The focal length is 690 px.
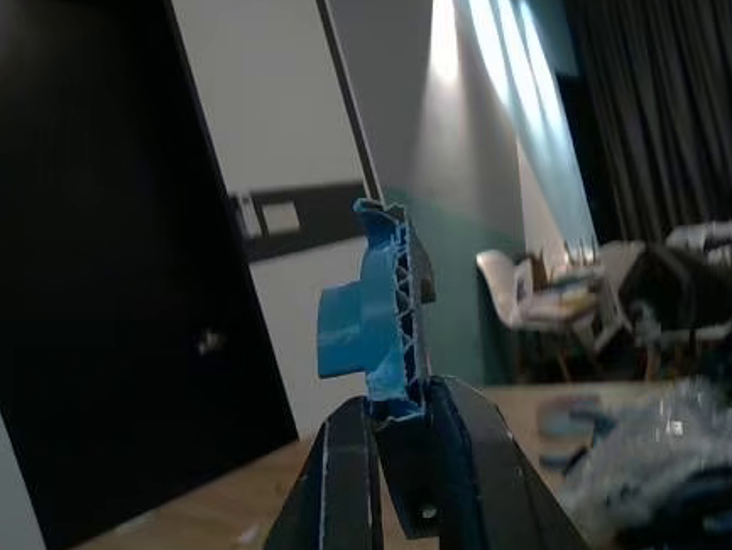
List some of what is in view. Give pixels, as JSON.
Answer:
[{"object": "blue plastic scrap", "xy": [374, 317]}]

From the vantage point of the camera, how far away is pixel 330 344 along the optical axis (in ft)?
0.432

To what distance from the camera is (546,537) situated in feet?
0.242

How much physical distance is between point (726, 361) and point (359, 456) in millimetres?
598

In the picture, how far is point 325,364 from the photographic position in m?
0.131

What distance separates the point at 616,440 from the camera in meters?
0.532

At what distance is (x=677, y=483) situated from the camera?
18.75 inches

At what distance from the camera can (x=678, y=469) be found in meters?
0.491

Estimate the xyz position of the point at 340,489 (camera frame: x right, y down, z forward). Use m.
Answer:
(-0.003, 0.026, 0.081)

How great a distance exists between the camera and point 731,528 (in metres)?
0.453

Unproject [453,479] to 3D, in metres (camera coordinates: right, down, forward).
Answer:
(0.011, 0.025, 0.082)

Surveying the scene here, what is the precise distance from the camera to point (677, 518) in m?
0.464
